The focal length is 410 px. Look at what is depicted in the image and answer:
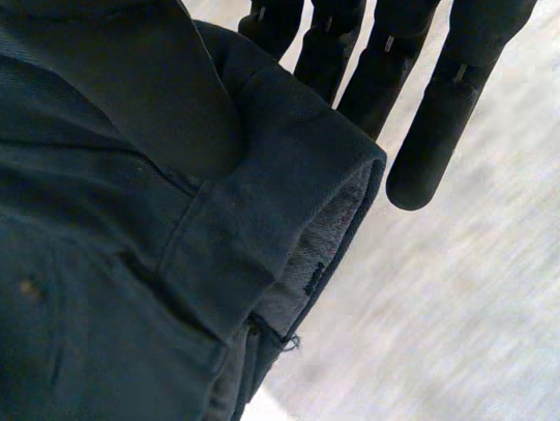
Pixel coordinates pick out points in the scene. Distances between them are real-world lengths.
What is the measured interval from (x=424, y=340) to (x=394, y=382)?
0.063 metres

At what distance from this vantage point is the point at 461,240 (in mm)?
505

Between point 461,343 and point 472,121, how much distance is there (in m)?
0.277

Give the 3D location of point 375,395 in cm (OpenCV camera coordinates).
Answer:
(11.8, 22.9, 51.0)

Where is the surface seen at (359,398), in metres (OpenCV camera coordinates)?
(0.100, 0.234, 0.515)

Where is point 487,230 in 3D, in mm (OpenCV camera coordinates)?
(254, 25, 497)

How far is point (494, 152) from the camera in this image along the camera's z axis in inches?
19.94

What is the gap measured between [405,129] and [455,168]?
0.277ft

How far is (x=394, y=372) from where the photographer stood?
50.6 cm

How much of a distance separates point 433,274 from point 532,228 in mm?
128

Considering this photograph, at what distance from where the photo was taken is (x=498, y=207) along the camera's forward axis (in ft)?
1.629

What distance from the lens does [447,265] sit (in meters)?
0.505

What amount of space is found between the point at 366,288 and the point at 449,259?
0.357 feet

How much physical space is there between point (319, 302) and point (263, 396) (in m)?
0.145

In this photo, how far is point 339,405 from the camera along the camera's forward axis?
1.707 feet

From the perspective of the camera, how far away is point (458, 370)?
1.595ft

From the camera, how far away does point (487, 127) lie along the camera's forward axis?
20.20 inches

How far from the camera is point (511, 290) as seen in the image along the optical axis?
1.575 ft
